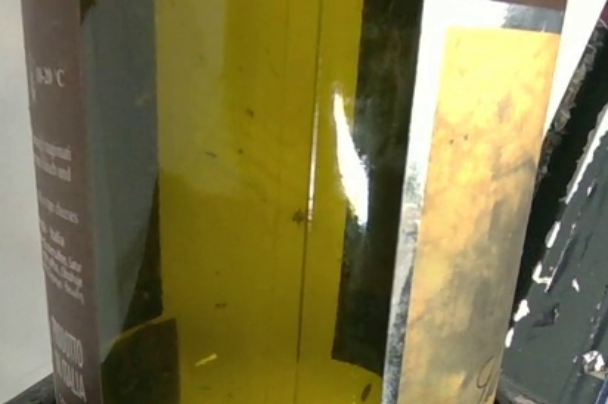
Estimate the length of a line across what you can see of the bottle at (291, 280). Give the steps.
True size ≈ 6.2 cm
Edges: (47, 280), (514, 280)
Size in pixels = 514 - 47 = 467 px
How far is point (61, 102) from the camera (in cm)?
7.3
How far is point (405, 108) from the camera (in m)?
0.067
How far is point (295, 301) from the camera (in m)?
0.073
